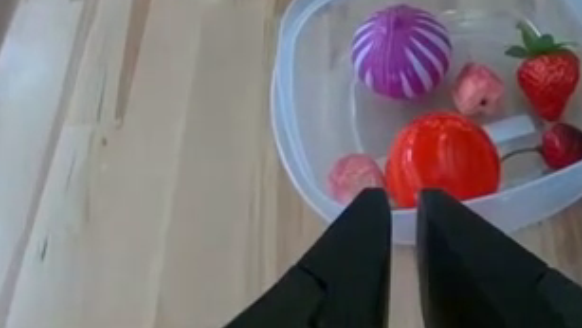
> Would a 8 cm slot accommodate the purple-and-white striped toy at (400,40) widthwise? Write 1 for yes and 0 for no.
1
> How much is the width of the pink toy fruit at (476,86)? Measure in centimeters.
2.6 cm
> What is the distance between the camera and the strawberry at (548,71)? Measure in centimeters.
32.1 cm
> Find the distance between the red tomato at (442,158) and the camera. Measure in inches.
11.5 in
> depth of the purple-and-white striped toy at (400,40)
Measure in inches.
13.1 in
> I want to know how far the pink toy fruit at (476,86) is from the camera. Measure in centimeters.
33.0 cm
